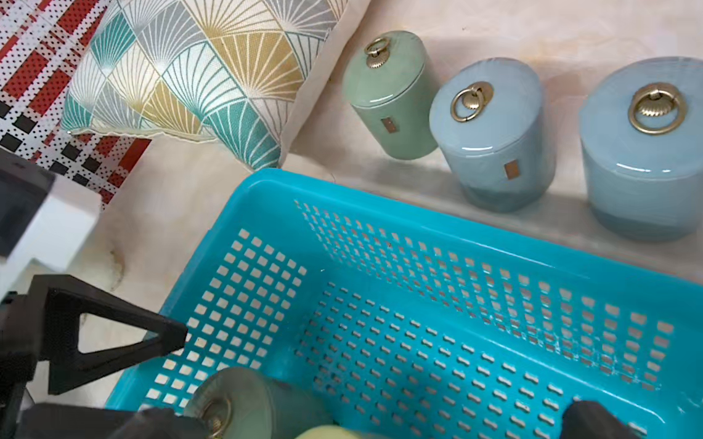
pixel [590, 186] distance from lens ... 27.5 cm
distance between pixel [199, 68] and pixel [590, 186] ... 35.2 cm
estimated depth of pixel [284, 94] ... 40.8 cm
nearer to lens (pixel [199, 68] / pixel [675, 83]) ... pixel [675, 83]
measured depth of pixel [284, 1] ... 42.7 cm
